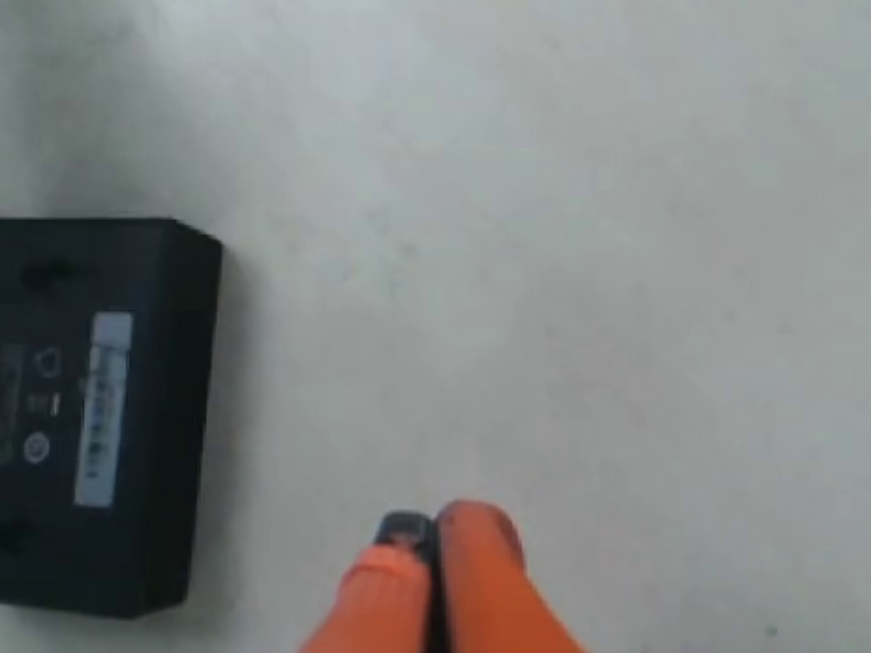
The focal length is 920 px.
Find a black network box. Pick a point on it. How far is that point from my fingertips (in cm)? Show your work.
Where the fingertips would meet: pixel (439, 577), depth ≈ 12.0 cm
Black network box: pixel (68, 411), depth ≈ 19.5 cm
Forward = object depth - fingertip depth = 19.5 - 12.0 = 7.5 cm
Right of the fingertips ≈ -7.8 cm
Down from the fingertips ≈ -1.5 cm
Total distance = √(forward² + right² + down²) = √(7.5² + (-7.8)² + (-1.5)²) = 10.9 cm
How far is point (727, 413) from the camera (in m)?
0.183
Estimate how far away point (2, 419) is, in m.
0.199
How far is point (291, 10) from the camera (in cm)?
22.3
